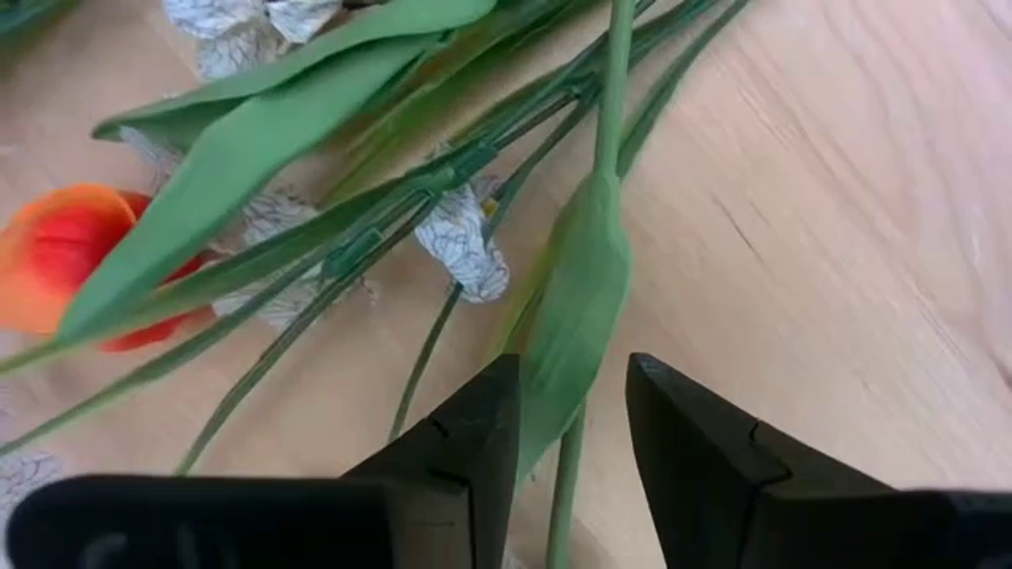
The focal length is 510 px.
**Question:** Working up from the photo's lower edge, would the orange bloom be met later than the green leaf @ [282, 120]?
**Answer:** no

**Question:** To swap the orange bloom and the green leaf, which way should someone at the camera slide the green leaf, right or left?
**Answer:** left

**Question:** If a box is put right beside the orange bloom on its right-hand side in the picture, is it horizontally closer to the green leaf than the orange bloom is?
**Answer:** yes

